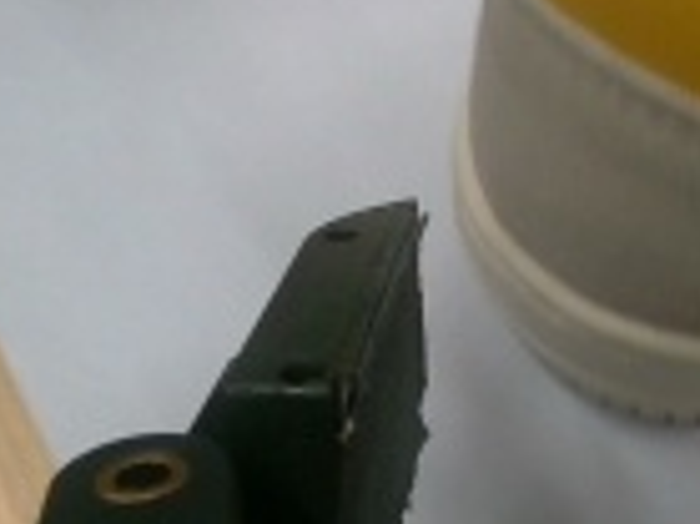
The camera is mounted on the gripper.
the spot at pixel <355, 143> distance from lens: 166 millimeters
depth reading for the spot at pixel <304, 425>: 68 millimeters
real distance the spot at pixel <511, 249> to the spot at pixel <606, 425>: 30 millimeters
lens-to-spot at pixel <485, 183> distance: 123 millimeters
the spot at pixel <511, 249> depth value: 123 millimeters
